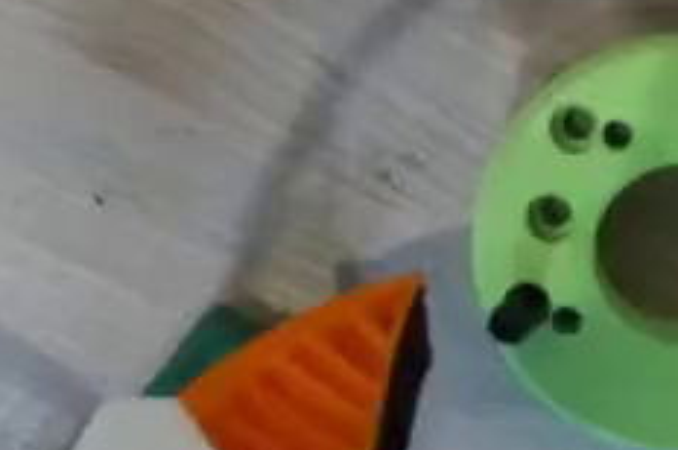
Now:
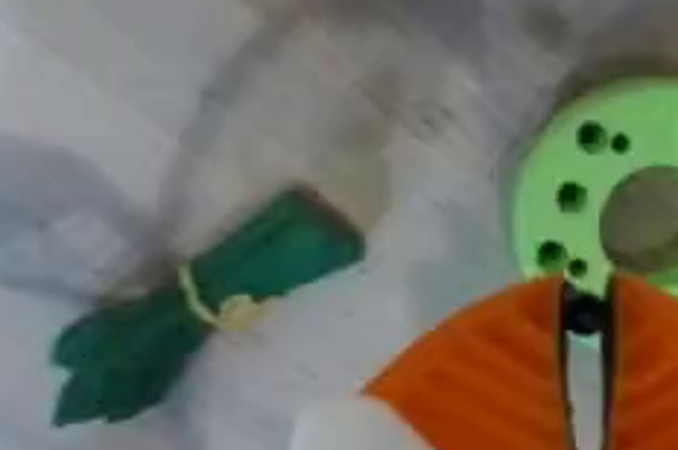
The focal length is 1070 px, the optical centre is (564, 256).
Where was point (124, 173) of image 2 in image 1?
[27, 320]
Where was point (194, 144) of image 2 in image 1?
[102, 265]
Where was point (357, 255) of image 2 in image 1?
hidden
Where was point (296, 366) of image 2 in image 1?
out of view
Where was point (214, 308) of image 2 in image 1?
out of view
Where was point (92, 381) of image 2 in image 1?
out of view
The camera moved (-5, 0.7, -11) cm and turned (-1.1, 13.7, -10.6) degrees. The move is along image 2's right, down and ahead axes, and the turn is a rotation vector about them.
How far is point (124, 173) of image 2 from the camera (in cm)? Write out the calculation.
In image 1: (27, 320)
Lens distortion: small
Corrected for the turn = (27, 320) rotated by (1.1, -13.7, 10.6) degrees = (-345, 165)
Shift in x = -345 − 124 = -469 px
Pixels from centre = -345 − 564 = -909 px
Depth = (focal length × move right − pixels from centre × move ahead) ÷ shift = (1070 × (-5) − (-909) × (-11)) ÷ (-469) = (-5350 − 9999) ÷ (-469) = -15349 ÷ (-469) = 32.7 cm
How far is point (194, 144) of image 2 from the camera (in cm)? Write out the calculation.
In image 1: (102, 265)
Lens distortion: small
Corrected for the turn = (102, 265) rotated by (1.1, -13.7, 10.6) degrees = (-233, 120)
Shift in x = -233 − 194 = -427 px
Pixels from centre = -233 − 564 = -797 px
Depth = (focal length × move right − pixels from centre × move ahead) ÷ shift = (1070 × (-5) − (-797) × (-11)) ÷ (-427) = (-5350 − 8767) ÷ (-427) = -14117 ÷ (-427) = 33.1 cm
